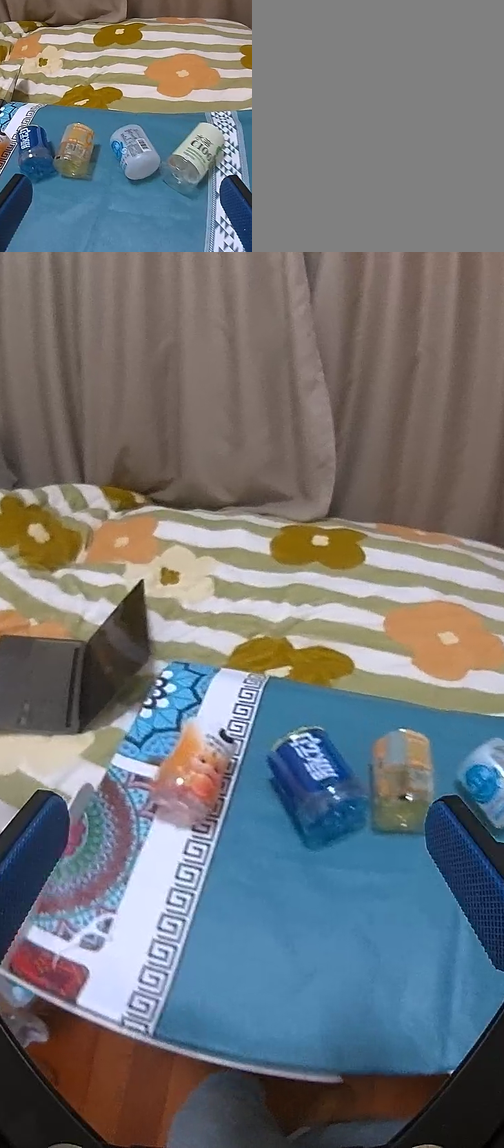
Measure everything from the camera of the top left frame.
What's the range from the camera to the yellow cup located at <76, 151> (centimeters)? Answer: 36.3 centimeters
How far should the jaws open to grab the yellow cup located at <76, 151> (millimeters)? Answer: 60 millimeters
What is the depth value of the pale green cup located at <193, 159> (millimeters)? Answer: 317 millimeters
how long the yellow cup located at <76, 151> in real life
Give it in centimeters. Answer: 9.9 centimeters
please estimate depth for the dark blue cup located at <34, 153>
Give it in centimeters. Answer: 36.4 centimeters
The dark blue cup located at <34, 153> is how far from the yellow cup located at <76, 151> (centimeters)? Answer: 7.4 centimeters
